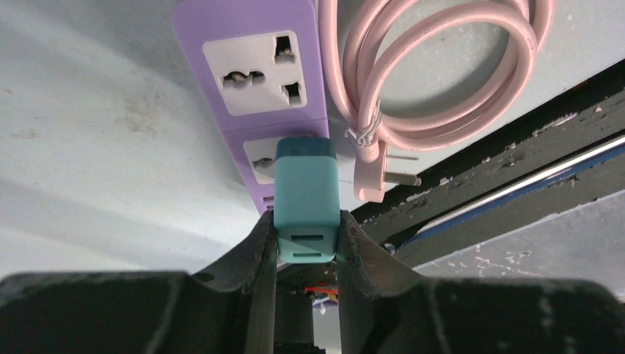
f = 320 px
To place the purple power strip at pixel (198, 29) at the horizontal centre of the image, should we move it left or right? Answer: right
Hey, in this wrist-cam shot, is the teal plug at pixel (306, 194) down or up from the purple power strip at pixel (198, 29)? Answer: down
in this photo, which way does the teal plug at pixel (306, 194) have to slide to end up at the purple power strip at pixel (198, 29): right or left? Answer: left
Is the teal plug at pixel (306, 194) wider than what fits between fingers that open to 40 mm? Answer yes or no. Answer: no
